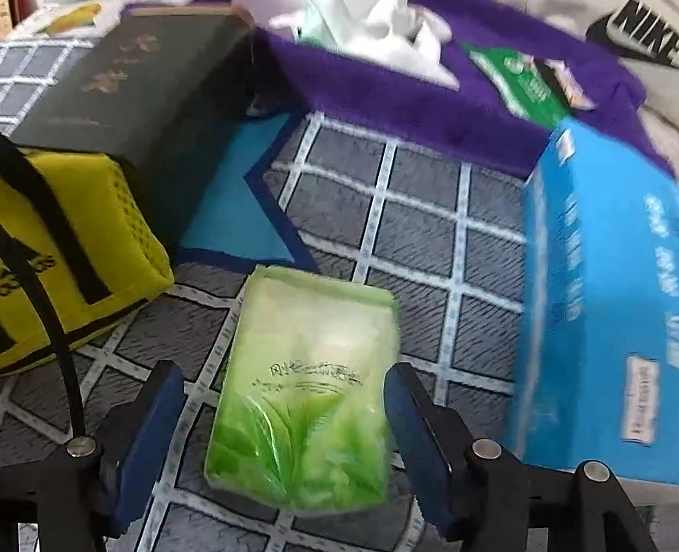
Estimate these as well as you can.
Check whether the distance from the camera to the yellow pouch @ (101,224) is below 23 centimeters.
Yes
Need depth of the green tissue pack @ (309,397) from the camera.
11.5 centimeters
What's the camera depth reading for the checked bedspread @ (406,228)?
18.4 centimeters
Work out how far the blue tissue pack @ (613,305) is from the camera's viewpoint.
10.9 centimeters
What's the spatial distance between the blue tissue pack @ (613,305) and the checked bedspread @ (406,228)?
10.1 centimeters
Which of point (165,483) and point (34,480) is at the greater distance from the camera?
Point (165,483)
